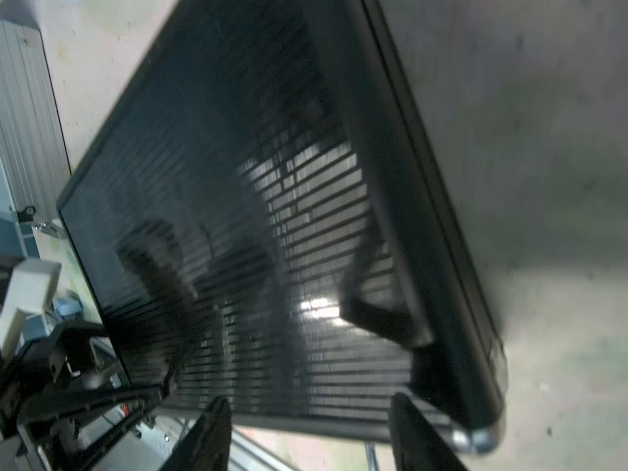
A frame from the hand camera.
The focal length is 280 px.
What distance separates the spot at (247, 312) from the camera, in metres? approx. 0.153 metres
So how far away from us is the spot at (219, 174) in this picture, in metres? approx. 0.138 metres
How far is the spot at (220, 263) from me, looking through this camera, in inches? approx. 6.1 inches
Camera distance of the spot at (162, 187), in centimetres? approx. 16.4 centimetres
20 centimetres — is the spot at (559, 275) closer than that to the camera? yes
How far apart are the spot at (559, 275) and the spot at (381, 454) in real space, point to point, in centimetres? approx. 11.1 centimetres
